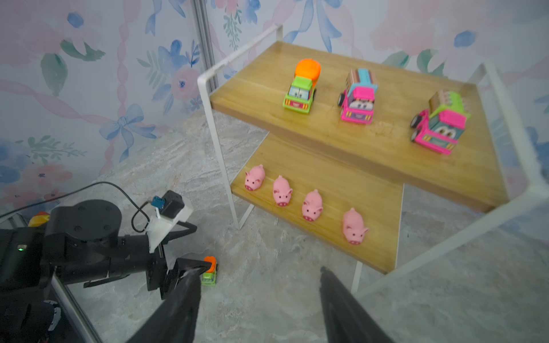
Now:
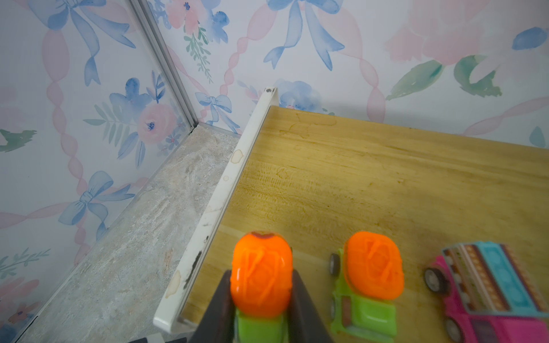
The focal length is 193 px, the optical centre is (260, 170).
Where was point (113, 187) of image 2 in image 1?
[142, 123]
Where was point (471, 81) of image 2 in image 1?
[428, 70]
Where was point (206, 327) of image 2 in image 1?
on the gripper
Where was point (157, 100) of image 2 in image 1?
[191, 65]
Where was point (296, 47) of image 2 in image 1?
[307, 32]
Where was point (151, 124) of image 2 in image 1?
[182, 83]
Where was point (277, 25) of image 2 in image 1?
[295, 12]
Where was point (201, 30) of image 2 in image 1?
[238, 11]
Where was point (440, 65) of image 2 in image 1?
[407, 55]
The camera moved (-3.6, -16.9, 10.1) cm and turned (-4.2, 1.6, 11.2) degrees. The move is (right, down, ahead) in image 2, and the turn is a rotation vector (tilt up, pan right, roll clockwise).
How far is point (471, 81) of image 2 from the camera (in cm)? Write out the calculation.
Same point in image 1: (428, 70)
Lens distortion: small
With the camera's turn undone = (428, 70) rotated by (4.2, -1.6, -11.2) degrees = (402, 22)
Parallax in x = 402 - 471 = -69 px
Pixels from centre = 402 - 260 = 142 px
Depth = (focal length * move right - pixels from centre * move ahead) / parallax = (193 * (-3.6) - 142 * 10.1) / (-69) = (-694.8 - 1434.2) / (-69) = -2129 / (-69) = 30.9 cm
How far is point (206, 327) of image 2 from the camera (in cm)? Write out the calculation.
Same point in image 1: it moves with the camera, so can't triangulate
Depth by eye ≈ 6.2 cm
